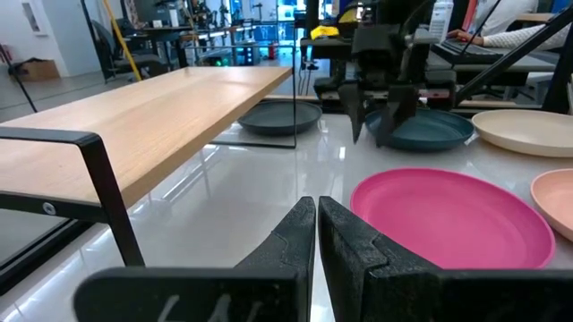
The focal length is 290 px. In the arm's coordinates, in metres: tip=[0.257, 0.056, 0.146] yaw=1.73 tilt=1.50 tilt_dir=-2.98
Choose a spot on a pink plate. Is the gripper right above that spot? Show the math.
Pink plate: pixel (454, 218)
Spot straight below the gripper: below the picture
Gap right in the picture: about 0.177 m
Gap up in the picture: about 0.187 m
Picture right, in the arm's axes = (cos(yaw), sin(yaw)) = (cos(1.73), sin(1.73)) = (-0.159, 0.987)
Picture up, in the arm's axes = (-sin(yaw), cos(yaw)) = (-0.987, -0.159)
Move = gap right * picture right + gap up * picture up = 0.177 * (-0.159, 0.987) + 0.187 * (-0.987, -0.159) = (-0.213, 0.145) m
Goal = tip + move = (0.257, 0.056) + (-0.213, 0.145) = (0.044, 0.201) m
Distance to move = sqrt((-0.213)^2 + 0.145^2) = 0.258 m
Lined up (within 0.02 m)? 0.258 >= 0.02, so no
